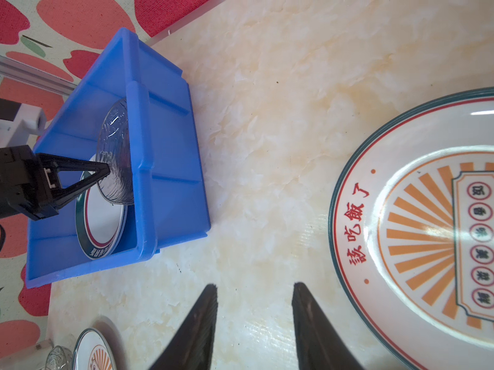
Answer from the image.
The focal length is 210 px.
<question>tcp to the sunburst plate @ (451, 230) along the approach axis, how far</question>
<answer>4.9 centimeters.</answer>
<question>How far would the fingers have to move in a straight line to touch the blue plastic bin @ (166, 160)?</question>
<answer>18.1 centimeters.</answer>
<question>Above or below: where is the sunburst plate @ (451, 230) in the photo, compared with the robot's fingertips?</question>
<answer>Above.</answer>
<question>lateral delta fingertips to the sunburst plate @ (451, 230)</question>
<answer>Right: 13.8 centimeters.</answer>
